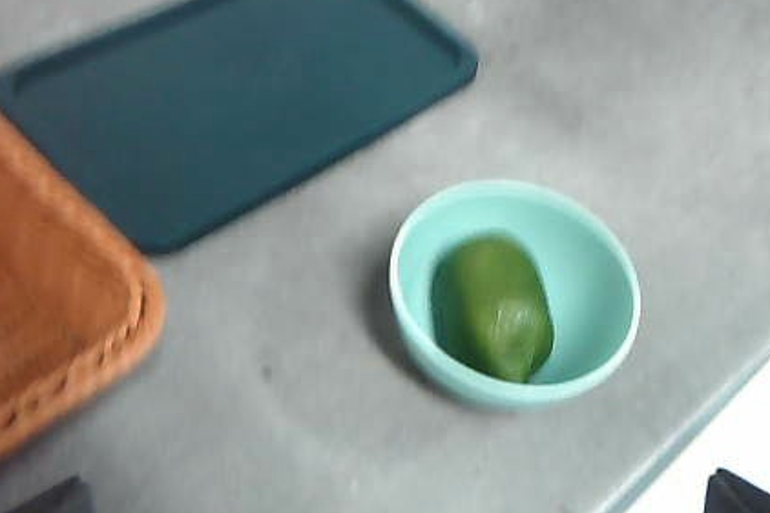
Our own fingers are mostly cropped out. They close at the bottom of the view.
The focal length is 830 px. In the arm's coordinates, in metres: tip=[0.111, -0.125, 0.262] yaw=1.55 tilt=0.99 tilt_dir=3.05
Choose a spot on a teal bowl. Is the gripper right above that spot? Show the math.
Teal bowl: pixel (584, 267)
Spot straight below the gripper: below the picture
Gap right in the picture ≈ 0.116 m
Gap up in the picture ≈ 0.214 m
Picture right, in the arm's axes = (cos(yaw), sin(yaw)) = (cos(1.55), sin(1.55)) = (0.021, 1.000)
Picture up, in the arm's axes = (-sin(yaw), cos(yaw)) = (-1.000, 0.021)
Move = gap right × picture right + gap up × picture up = 0.116 × (0.021, 1.000) + 0.214 × (-1.000, 0.021) = (-0.212, 0.120) m
Goal = tip + move = (0.111, -0.125) + (-0.212, 0.120) = (-0.101, -0.005) m
Distance to move = √((-0.212)² + 0.120²) = 0.244 m
Lined up (within 0.02 m)? 0.244 ≥ 0.02, so no
